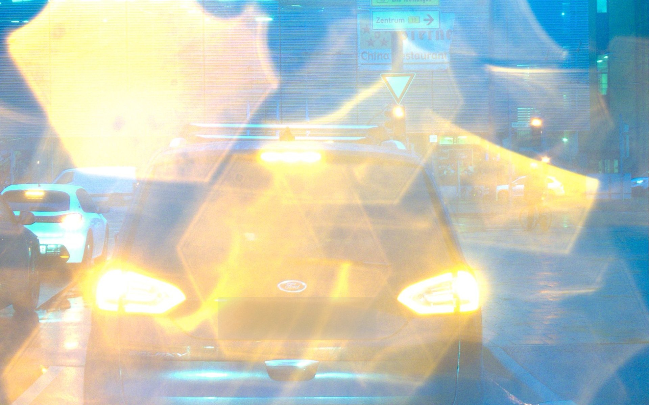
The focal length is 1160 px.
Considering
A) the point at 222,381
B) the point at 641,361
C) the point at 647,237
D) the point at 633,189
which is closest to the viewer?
the point at 222,381

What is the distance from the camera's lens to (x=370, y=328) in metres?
4.70

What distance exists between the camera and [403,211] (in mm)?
4732

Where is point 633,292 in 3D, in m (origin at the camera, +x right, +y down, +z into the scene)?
(3.82, 1.15, 14.22)

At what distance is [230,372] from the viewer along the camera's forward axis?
4687 mm

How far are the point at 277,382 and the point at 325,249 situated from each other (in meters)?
0.57

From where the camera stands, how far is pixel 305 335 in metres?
4.70

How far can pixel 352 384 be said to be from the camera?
4.68 m

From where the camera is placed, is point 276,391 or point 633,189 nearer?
point 276,391

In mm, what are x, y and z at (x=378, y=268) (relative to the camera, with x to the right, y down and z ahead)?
(228, 283, 4736)

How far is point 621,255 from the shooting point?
19777 millimetres

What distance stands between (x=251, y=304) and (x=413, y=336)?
0.67 meters

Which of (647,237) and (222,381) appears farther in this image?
(647,237)

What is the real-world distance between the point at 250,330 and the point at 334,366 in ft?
1.24

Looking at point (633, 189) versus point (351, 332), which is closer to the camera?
point (351, 332)

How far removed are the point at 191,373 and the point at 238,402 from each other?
0.24 metres

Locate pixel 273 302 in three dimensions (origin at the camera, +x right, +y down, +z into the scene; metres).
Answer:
(-0.20, 0.42, 4.72)

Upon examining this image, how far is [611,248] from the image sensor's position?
21.8 m

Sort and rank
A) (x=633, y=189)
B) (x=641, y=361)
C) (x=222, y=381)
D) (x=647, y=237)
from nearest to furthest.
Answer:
1. (x=222, y=381)
2. (x=641, y=361)
3. (x=647, y=237)
4. (x=633, y=189)

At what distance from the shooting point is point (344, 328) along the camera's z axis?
4.74m

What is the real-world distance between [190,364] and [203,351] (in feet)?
0.24

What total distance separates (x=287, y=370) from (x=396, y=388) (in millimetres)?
446

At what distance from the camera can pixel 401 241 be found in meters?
4.69
